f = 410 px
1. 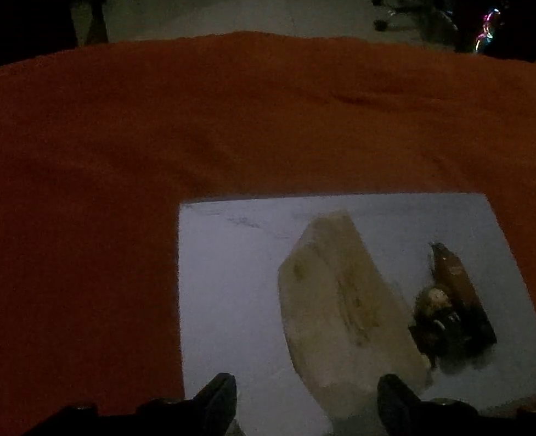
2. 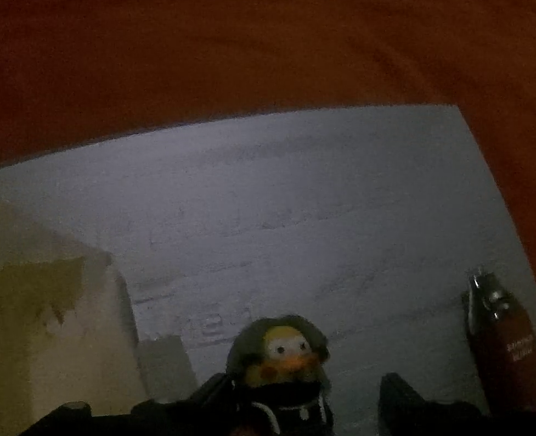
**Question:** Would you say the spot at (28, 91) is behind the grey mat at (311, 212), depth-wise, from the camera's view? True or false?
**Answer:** True

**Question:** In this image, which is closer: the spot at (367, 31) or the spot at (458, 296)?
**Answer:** The spot at (458, 296)

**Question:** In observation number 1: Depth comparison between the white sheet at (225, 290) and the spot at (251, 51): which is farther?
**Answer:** The spot at (251, 51)

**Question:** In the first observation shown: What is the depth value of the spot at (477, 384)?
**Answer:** About 29.2 cm

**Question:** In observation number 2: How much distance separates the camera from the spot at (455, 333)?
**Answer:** About 17.7 cm

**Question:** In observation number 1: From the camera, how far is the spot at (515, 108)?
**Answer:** About 60.2 cm

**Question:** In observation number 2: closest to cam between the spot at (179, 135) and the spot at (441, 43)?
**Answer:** The spot at (179, 135)

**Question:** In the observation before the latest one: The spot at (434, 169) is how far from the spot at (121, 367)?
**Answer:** About 42.7 cm

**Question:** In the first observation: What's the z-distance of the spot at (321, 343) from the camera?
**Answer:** About 26.0 cm

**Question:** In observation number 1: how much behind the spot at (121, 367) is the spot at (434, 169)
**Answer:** About 15.9 cm

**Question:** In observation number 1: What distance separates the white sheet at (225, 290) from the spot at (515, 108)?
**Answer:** About 58.4 cm

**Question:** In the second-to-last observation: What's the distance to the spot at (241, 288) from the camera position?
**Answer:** About 34.9 cm

